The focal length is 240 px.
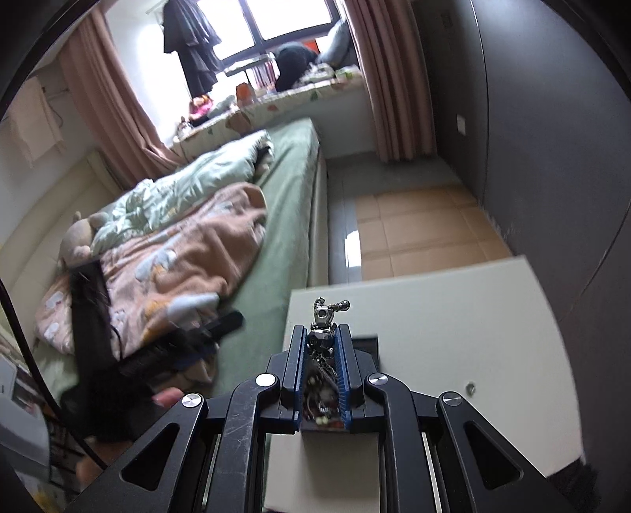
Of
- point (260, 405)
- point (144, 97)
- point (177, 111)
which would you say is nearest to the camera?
point (260, 405)

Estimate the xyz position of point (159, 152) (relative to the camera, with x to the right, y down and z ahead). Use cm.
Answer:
(-124.2, -92.1, 142.0)

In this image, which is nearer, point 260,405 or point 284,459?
point 260,405

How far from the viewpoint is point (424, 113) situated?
3.906 ft

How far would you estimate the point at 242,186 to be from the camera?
2.083 ft

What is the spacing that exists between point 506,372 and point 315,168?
3.408 feet

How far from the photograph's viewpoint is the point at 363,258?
104.0 centimetres

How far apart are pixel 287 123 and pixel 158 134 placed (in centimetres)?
105.8

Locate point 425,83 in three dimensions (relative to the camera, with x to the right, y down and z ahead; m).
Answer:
(0.650, -1.152, 1.045)

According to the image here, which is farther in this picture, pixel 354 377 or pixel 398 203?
pixel 398 203

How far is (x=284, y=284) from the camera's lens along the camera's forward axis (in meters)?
0.458

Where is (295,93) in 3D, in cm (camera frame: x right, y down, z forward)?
(-15.3, -114.0, 125.0)

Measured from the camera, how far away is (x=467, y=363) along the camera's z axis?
0.262 metres

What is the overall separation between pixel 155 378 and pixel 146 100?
2.221m

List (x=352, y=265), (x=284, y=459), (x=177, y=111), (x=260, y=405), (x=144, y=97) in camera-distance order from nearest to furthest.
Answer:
(x=260, y=405) → (x=284, y=459) → (x=352, y=265) → (x=144, y=97) → (x=177, y=111)

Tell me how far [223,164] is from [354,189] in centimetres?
86.0

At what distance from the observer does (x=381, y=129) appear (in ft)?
4.200

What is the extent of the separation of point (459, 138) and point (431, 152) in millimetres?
392

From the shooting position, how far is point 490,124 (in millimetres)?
692

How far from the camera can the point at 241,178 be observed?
2.348 feet

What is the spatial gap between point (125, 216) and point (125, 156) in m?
1.021

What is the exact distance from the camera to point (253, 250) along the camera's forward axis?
0.504m

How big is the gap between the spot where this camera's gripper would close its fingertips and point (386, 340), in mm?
222

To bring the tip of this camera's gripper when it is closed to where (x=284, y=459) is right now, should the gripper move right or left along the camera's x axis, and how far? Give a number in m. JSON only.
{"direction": "left", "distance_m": 0.046}

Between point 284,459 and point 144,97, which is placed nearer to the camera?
point 284,459

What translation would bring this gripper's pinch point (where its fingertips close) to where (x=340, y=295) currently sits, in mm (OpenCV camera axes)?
(33, 2, 264)

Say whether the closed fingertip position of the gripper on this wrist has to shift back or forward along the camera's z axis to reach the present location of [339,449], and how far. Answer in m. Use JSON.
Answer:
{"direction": "forward", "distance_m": 0.108}
